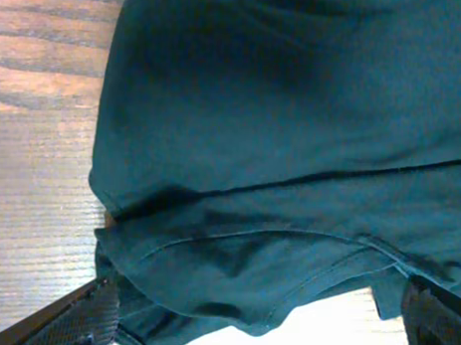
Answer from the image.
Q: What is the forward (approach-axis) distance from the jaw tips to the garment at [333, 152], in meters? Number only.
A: 0.110
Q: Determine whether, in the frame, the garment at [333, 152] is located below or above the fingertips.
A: above
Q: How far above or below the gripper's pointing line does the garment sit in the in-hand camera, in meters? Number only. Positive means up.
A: +0.001
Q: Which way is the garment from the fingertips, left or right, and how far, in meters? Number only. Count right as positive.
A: +0.048
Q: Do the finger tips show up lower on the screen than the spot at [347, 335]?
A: no
